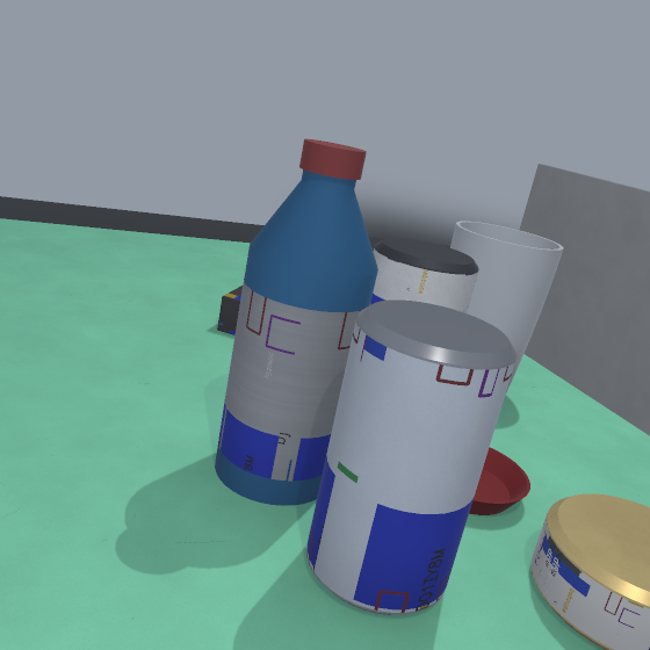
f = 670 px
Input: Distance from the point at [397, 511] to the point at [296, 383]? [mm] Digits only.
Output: 85
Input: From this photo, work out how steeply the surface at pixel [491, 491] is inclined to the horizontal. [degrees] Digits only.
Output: 0
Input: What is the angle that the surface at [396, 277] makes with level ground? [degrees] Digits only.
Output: 90
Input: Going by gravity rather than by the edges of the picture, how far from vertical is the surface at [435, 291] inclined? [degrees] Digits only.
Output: 0
